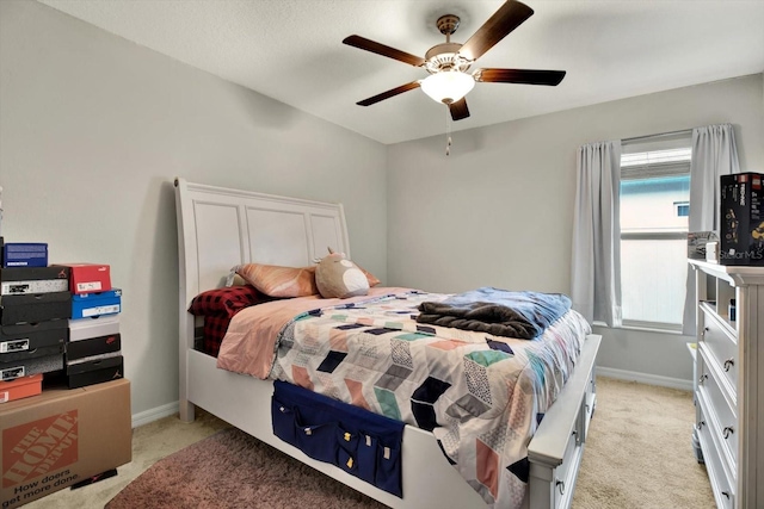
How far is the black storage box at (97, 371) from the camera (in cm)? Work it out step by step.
Edges: (65, 378), (123, 365)
True size ≈ 29.0 cm
Size in the image = √((123 - 65)² + (378 - 365)²) = 59 px
Focal length ≈ 350 px
Distance from the camera = focal length · true size / size in the image = 350 · 29.0 / 59 = 172.0 cm
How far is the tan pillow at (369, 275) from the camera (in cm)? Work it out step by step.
Edges: (359, 265), (372, 287)
True size ≈ 23.2 cm
Size in the image = √((372 - 359)² + (287 - 265)²) = 26 px
Distance from the camera = focal length · true size / size in the image = 350 · 23.2 / 26 = 312.3 cm
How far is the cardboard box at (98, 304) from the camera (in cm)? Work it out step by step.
Edges: (71, 308), (121, 301)
True size ≈ 24.8 cm
Size in the image = √((121 - 71)² + (308 - 301)²) = 50 px
Distance from the camera = focal length · true size / size in the image = 350 · 24.8 / 50 = 173.6 cm
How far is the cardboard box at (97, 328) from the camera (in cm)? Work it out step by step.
Edges: (69, 331), (119, 324)
True size ≈ 24.8 cm
Size in the image = √((119 - 69)² + (331 - 324)²) = 50 px
Distance from the camera = focal length · true size / size in the image = 350 · 24.8 / 50 = 173.6 cm
